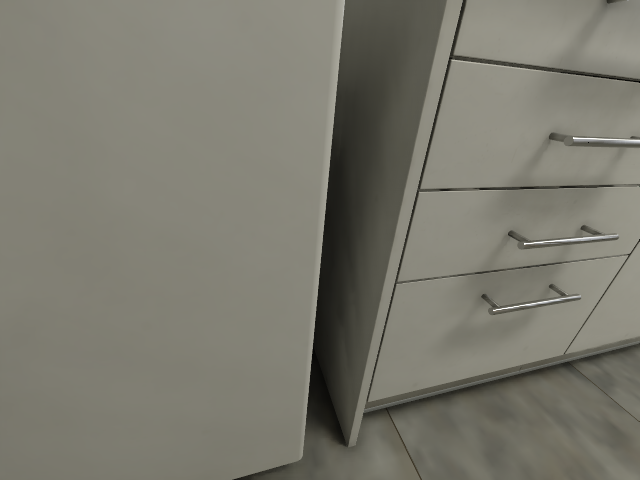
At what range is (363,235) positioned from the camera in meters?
0.50

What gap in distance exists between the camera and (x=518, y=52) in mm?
329

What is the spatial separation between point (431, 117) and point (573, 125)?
0.22 metres

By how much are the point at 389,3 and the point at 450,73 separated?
14.4 cm

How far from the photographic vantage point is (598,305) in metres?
0.66

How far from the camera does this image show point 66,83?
0.723 feet

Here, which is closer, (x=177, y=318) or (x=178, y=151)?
(x=178, y=151)

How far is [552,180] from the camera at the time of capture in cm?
43.8

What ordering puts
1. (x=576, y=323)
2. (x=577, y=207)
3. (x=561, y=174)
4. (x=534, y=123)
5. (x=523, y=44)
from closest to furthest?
1. (x=523, y=44)
2. (x=534, y=123)
3. (x=561, y=174)
4. (x=577, y=207)
5. (x=576, y=323)

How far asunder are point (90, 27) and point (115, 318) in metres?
0.27

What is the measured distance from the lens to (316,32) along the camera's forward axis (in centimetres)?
24.9

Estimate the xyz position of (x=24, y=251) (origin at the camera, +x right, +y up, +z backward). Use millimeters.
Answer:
(-264, -10, -266)

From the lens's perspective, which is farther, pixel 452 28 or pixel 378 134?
pixel 378 134

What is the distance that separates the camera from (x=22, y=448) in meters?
0.37

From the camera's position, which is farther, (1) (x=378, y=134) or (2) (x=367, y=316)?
(2) (x=367, y=316)

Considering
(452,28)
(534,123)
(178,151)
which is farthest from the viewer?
(534,123)

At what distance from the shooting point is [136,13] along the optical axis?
0.699 ft

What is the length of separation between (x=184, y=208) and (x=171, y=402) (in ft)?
0.94

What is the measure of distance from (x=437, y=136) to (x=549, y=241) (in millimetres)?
250

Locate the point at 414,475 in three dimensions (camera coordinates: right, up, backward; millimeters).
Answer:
(195, -485, -613)

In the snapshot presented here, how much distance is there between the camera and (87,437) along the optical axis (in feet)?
1.29

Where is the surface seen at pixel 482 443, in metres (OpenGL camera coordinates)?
(0.371, -0.465, -0.680)

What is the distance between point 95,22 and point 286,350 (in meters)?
0.39
